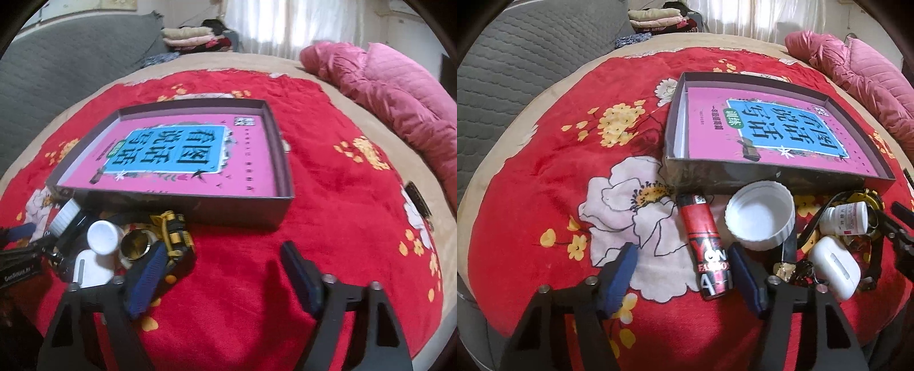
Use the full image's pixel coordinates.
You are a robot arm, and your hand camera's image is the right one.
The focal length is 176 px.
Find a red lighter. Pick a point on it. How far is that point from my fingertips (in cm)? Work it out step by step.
Where the fingertips would meet: at (683, 245), depth ≈ 13.1 cm
Red lighter: at (705, 245), depth ≈ 11.3 cm
Ahead = object depth - fingertip depth = 11.3 - 13.1 = -1.8 cm
Right of the fingertips ≈ 1.5 cm
Down from the fingertips ≈ -0.4 cm
Total distance = sqrt(ahead^2 + right^2 + down^2) = sqrt((-1.8)^2 + 1.5^2 + (-0.4)^2) = 2.4 cm
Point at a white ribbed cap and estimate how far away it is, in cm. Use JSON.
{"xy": [761, 217], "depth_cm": 11.1}
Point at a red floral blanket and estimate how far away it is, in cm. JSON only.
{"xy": [543, 171], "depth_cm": 16.1}
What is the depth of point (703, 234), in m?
0.117
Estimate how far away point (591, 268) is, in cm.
10.6
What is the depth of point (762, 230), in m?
0.105
